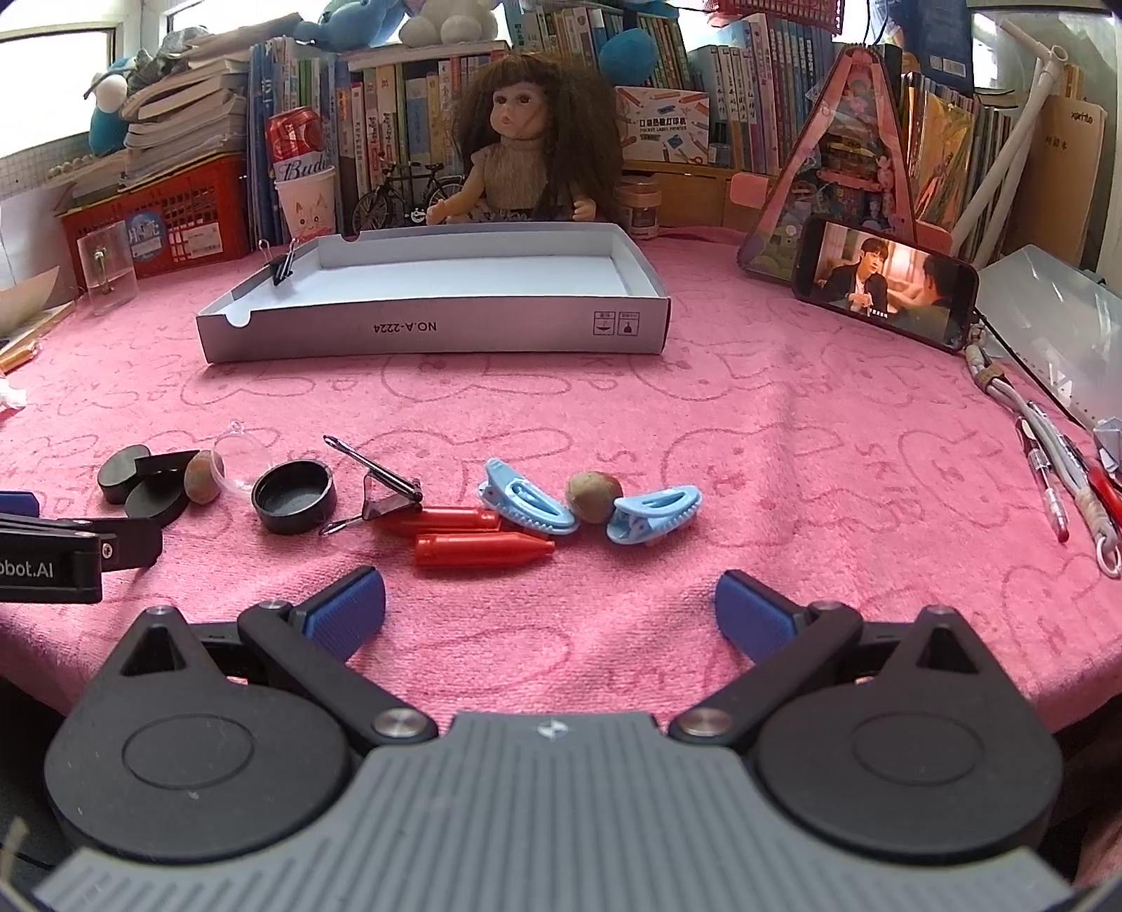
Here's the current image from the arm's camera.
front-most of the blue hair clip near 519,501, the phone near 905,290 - the blue hair clip
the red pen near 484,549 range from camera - 16.6 cm
